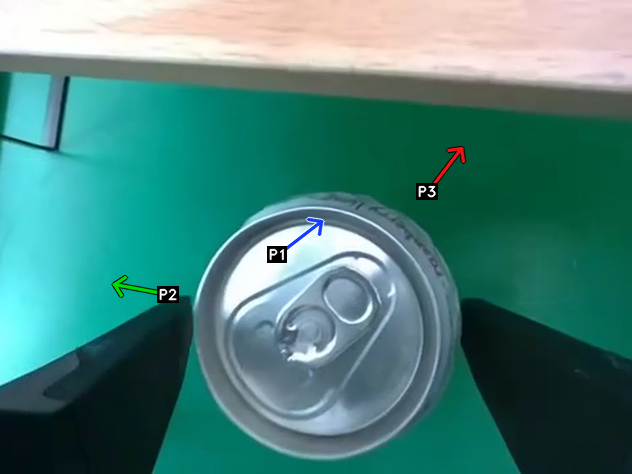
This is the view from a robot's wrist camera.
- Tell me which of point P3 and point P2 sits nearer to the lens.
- Weighing point P3 against point P2 for camera distance, the nearer is point P3.
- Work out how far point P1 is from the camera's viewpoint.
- Point P1 has a depth from the camera of 8.4 cm.
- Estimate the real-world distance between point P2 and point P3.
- Between point P2 and point P3, the distance is 19.7 cm.
